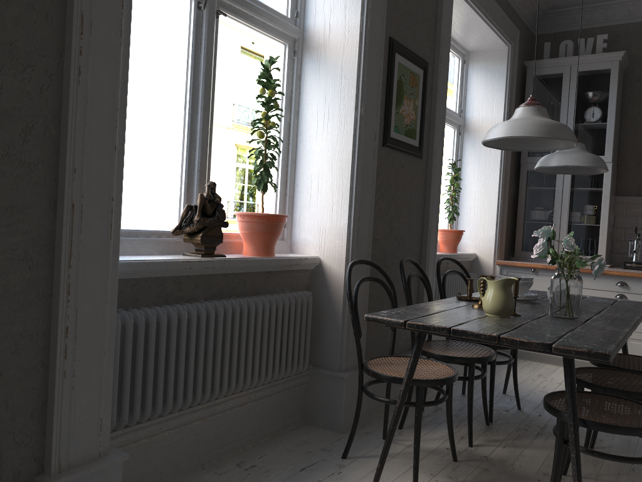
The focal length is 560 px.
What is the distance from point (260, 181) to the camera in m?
2.68

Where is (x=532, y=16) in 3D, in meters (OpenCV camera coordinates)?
(1.84, -2.20, 5.45)

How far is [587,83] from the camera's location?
5033 millimetres

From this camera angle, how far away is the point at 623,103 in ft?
17.2

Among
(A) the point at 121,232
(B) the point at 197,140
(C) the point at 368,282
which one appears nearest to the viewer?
(A) the point at 121,232

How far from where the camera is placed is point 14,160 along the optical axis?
147 centimetres

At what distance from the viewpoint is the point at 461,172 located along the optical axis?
519cm

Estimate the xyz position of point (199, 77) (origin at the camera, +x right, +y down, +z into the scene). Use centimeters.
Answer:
(-66, -73, 249)

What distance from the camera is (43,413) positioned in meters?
1.59

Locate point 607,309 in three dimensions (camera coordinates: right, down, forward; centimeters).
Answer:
(136, 36, 288)

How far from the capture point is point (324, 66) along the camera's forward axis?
298 centimetres

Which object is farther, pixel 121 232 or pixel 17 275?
pixel 121 232

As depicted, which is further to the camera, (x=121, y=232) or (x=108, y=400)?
(x=121, y=232)

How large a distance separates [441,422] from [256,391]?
114 centimetres

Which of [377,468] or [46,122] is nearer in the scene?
[46,122]

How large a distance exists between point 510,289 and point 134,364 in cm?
153

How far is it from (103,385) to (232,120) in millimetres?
6356

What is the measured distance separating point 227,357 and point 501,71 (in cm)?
383

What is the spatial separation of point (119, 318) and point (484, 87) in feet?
13.6

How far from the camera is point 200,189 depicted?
251 cm

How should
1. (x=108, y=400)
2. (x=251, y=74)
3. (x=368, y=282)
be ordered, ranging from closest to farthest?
(x=108, y=400) < (x=368, y=282) < (x=251, y=74)

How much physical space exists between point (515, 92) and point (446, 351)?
10.1 ft

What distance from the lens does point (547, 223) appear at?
205 inches
